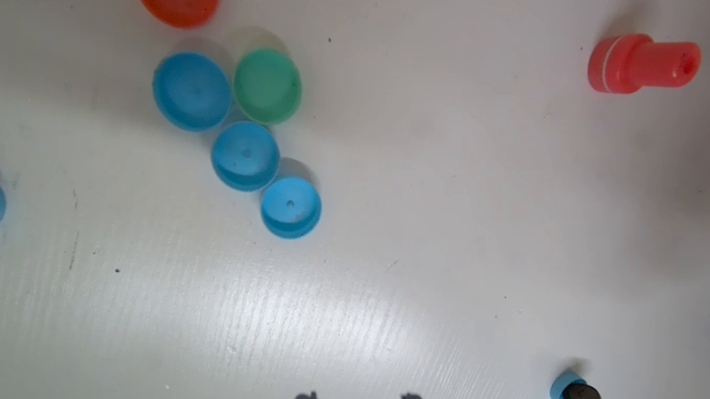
Prompt: To spot the blue cap near (190, 86) near the beginning of an edge-to-edge sweep of the photo, should the sweep begin at the right or left edge?
Response: left

Prompt: Drag the blue cap near (190, 86) horizontally toward the nearest side edge of the frame. Which of its sides is at the front, right or left?
Response: left

